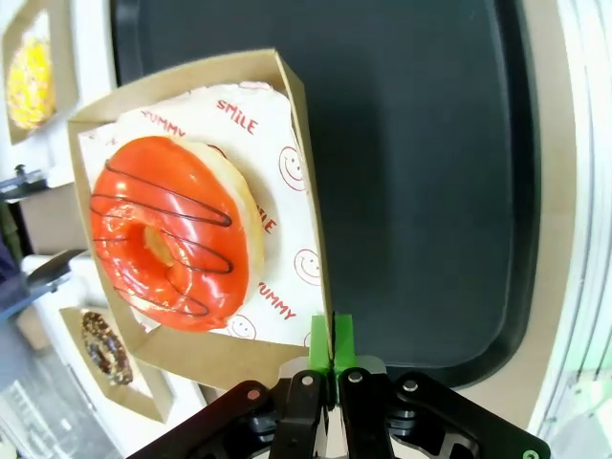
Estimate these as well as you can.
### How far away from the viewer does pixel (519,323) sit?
around 190mm

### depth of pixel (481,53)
around 154mm

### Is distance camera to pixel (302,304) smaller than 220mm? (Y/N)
Y

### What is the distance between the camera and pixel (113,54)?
around 210mm

